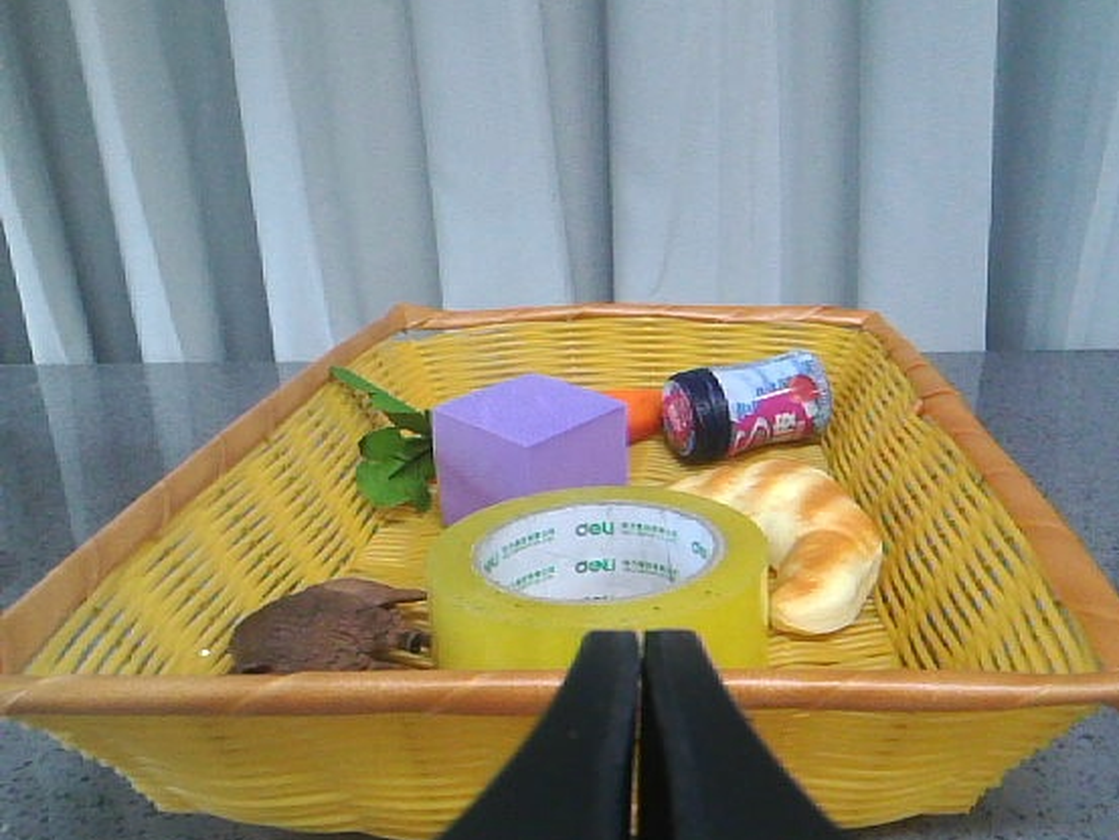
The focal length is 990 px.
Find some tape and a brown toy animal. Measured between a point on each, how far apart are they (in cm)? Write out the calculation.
Tape: pixel (533, 571), depth ~ 34.8 cm
Brown toy animal: pixel (334, 626), depth ~ 31.0 cm
Offset in the image plane ~ 5.8 cm
Depth offset = 34.8 - 31.0 = 3.8 cm
Straight-line distance = sqrt(offset in the image plane**2 + depth offset**2) = sqrt(5.8**2 + 3.8**2) = 6.9 cm
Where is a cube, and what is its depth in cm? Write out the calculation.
Position in the image: (533, 434)
Opposite edges: (435, 460), (625, 417)
Span in pixels = sqrt((625 - 435)**2 + (460 - 417)**2) = 195 px
Physical span ~ 8.2 cm
Depth = focal length * physical span / span in pixels = 990 * 8.2 / 195 = 41.6 cm
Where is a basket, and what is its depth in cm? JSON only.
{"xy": [992, 636], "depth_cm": 28.8}
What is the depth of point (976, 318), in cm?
70.8
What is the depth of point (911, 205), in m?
0.675
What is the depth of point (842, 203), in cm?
69.4
